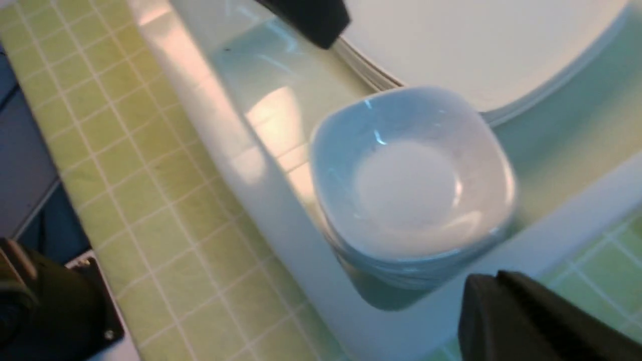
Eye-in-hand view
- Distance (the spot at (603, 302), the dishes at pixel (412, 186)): 6 inches
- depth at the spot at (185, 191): 16 inches
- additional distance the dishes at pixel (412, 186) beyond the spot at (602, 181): 4 inches
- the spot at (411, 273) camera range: 11 inches
